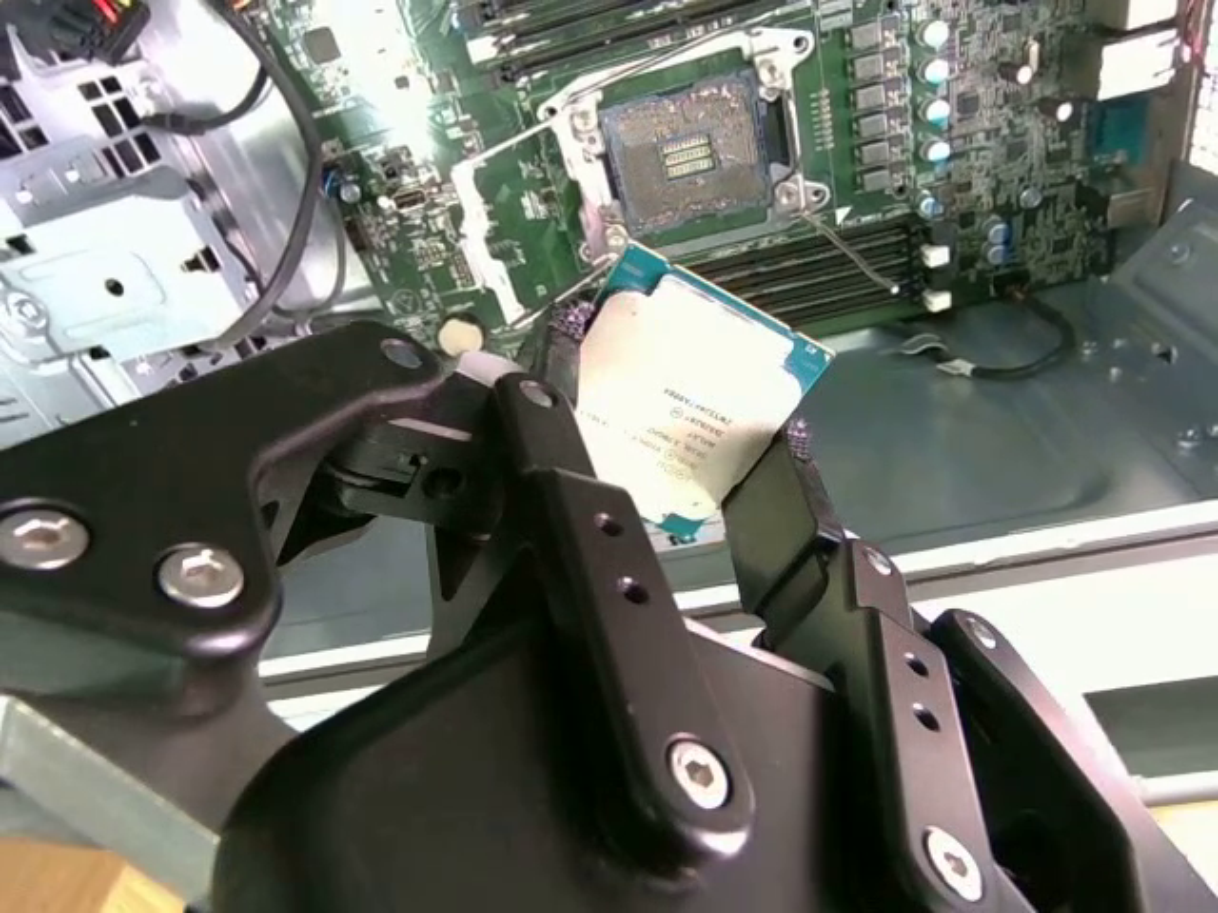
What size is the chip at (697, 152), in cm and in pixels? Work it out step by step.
Real span ≈ 5.9 cm
Edges: (613, 174), (762, 136)
Span in the image = √((762 − 613)² + (174 − 136)²) = 154 px
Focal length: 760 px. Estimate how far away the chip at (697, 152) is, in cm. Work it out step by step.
Depth = focal length × real span / span in the image = 760 × 5.9 / 154 = 29.1 cm
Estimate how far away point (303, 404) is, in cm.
8.9
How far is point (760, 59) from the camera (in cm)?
26.7
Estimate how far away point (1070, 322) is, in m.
0.292
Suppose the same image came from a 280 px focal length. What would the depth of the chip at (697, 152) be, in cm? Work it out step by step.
Depth = focal length × real span / span in the image = 280 × 5.9 / 154 = 10.7 cm
